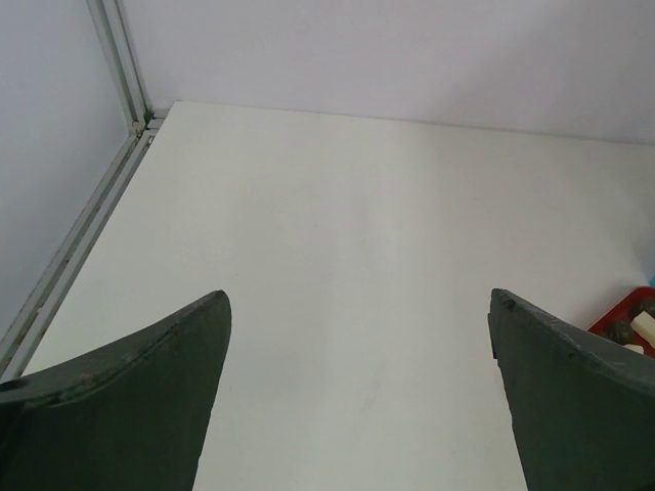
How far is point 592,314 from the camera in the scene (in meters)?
0.461

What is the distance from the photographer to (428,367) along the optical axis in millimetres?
415

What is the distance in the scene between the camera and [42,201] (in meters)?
0.530

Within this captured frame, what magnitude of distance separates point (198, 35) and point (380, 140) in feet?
0.972

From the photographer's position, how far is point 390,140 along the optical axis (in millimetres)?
662

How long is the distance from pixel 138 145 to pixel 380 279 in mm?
431

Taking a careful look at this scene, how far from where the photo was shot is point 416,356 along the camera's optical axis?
1.387 feet

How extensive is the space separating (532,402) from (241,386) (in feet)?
1.091

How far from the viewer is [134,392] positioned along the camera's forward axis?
0.292ft

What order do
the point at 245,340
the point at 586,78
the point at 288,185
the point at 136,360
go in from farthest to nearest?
the point at 586,78
the point at 288,185
the point at 245,340
the point at 136,360

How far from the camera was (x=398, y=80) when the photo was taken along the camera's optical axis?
25.75 inches

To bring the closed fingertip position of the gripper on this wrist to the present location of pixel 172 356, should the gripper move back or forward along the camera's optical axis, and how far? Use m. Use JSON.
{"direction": "back", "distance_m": 0.043}

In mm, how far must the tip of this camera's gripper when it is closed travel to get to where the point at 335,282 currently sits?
333

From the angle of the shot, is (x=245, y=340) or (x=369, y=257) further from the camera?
(x=369, y=257)

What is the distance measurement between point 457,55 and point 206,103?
391 millimetres

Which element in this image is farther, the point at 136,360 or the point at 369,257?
the point at 369,257

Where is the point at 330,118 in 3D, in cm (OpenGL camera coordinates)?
(0.6, 20.1, -69.7)

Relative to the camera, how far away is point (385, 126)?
2.253 ft

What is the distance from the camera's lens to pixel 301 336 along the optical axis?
0.437 m

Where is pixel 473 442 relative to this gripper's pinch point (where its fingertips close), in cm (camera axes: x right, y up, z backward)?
(11.6, -15.2, -22.0)

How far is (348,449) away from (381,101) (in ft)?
1.676

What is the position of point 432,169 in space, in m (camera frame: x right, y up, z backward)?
(0.151, 0.109, -0.621)

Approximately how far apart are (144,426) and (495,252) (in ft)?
1.607

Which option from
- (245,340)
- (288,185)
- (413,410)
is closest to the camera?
(413,410)

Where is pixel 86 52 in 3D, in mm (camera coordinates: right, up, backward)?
(-310, 249, -593)

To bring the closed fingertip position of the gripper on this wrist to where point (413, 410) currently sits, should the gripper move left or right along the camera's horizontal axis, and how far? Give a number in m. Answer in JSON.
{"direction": "right", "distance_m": 0.067}

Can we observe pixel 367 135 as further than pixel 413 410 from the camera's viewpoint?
Yes
